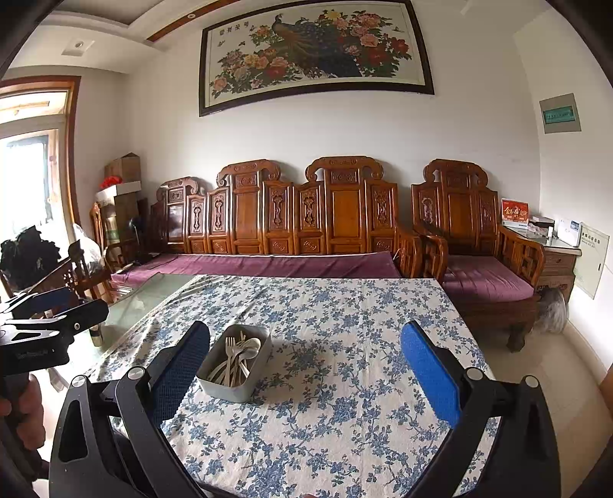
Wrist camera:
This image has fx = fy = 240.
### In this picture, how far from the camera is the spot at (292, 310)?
0.742 meters

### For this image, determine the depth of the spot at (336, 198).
1.516 meters

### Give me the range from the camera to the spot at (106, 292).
1.477 meters

